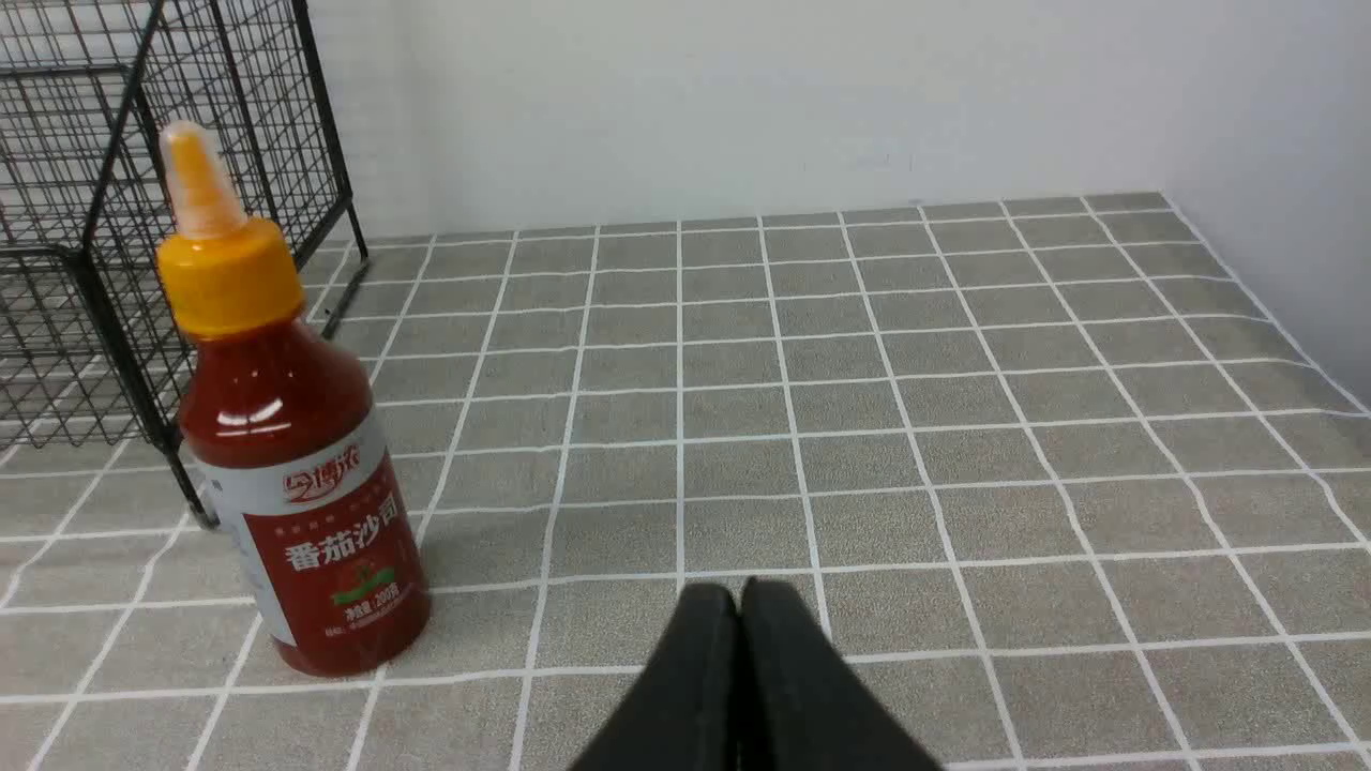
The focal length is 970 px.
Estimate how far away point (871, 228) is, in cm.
56.7
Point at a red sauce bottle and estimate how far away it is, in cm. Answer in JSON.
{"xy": [305, 483], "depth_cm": 27.5}
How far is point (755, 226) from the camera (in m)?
0.579
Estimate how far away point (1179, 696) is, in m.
0.295
